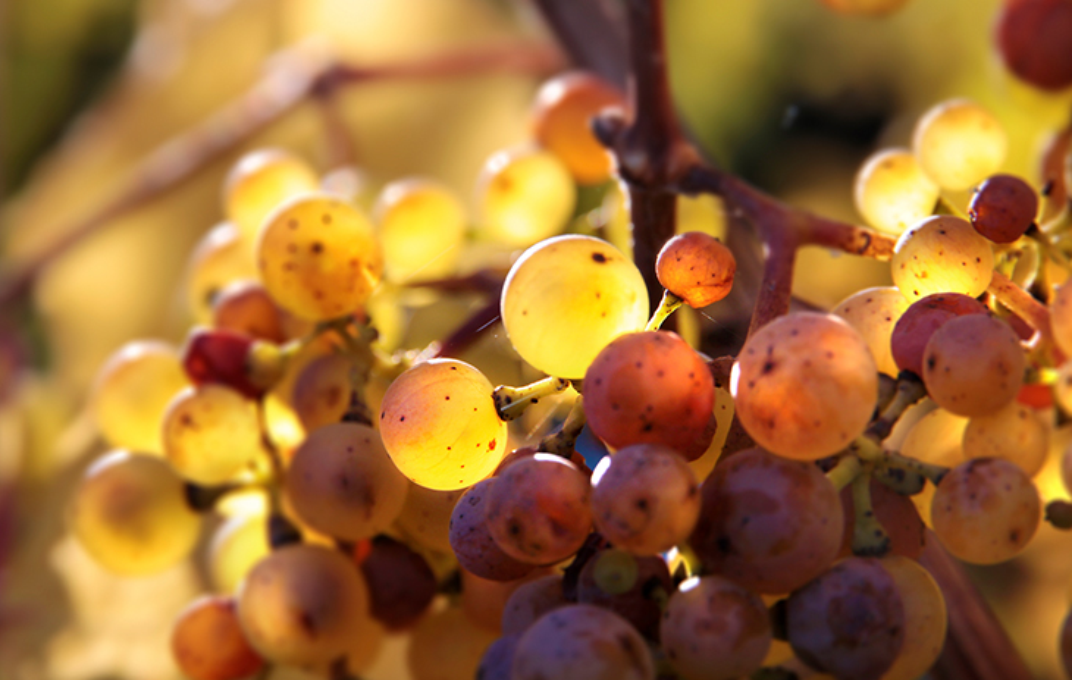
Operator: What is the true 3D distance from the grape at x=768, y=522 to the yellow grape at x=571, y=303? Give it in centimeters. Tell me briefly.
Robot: 3 cm
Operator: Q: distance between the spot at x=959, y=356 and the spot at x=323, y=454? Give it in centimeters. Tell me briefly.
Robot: ~7 cm
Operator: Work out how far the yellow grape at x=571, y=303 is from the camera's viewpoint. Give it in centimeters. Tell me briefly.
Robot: Around 13 cm.
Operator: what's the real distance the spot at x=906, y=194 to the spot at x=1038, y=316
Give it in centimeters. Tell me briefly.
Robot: About 3 cm.
